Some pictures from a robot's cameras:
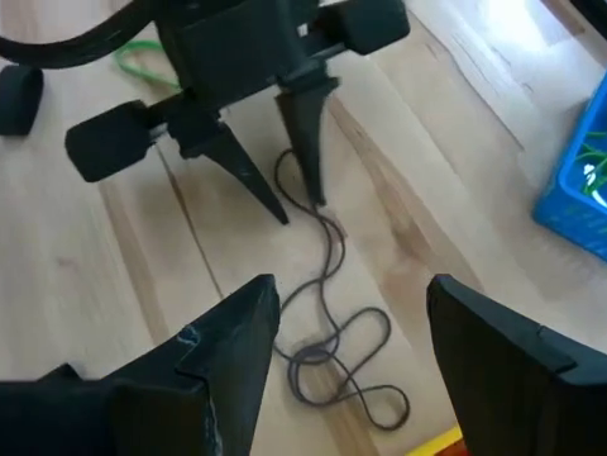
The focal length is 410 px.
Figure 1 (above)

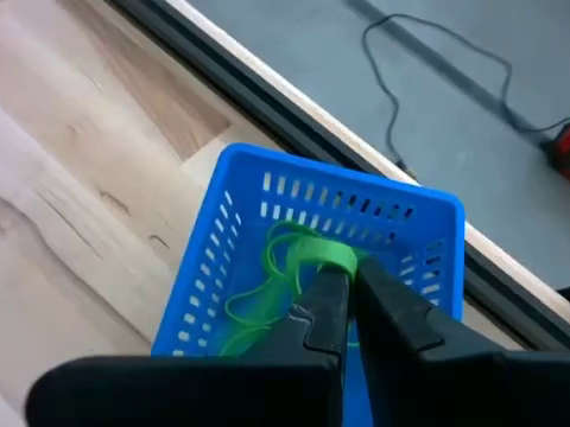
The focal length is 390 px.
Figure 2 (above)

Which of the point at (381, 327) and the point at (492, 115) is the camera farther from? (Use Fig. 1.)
The point at (492, 115).
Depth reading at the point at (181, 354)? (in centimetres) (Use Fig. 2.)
It's about 15.5 centimetres away.
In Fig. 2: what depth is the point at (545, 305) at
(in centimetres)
Close to 19.6 centimetres.
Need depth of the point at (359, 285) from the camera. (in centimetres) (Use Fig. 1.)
24.9 centimetres from the camera.
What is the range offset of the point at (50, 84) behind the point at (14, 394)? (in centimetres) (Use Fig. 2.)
Around 6.3 centimetres, I think.
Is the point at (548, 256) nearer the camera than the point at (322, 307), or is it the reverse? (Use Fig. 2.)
Closer: the point at (322, 307)
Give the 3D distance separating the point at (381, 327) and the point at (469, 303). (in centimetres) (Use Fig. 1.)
roughly 16.1 centimetres
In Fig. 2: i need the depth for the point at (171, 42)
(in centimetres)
It's roughly 25.4 centimetres from the lens.
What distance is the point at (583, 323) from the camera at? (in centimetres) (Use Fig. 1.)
24.0 centimetres.
